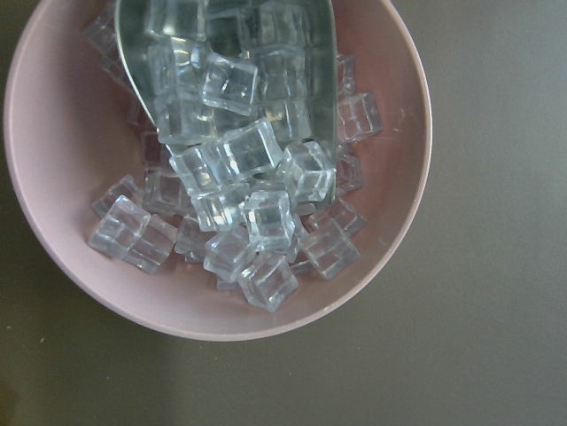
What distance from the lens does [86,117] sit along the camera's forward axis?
0.23 meters

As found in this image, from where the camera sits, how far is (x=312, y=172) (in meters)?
0.20

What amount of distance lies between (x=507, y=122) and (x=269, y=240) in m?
0.22

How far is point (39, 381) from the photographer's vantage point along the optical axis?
0.29 metres

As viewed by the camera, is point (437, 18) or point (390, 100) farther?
point (437, 18)

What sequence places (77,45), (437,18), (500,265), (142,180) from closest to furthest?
(77,45) < (142,180) < (437,18) < (500,265)

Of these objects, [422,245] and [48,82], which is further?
[422,245]

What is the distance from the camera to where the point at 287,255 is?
0.22m

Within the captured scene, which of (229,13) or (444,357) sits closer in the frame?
(229,13)

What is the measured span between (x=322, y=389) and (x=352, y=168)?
173mm

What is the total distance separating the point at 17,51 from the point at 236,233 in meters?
0.13

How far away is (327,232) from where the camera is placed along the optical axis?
0.750ft

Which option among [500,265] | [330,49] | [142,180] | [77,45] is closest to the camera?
[330,49]

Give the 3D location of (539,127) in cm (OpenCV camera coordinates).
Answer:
(19.7, -6.5, 31.5)

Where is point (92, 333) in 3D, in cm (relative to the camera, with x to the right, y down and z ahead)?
(-13.6, 8.6, 29.1)

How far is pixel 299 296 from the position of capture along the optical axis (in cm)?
22.6

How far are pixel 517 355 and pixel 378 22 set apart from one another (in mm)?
279

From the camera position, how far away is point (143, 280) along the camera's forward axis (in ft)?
0.74

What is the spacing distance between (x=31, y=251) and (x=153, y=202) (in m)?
0.12

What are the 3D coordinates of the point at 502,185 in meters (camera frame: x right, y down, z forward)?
(0.168, -0.020, 0.315)

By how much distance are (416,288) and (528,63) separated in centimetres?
19.1

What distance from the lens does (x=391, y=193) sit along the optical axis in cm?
23.0

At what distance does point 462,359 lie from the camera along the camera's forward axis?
12.71 inches
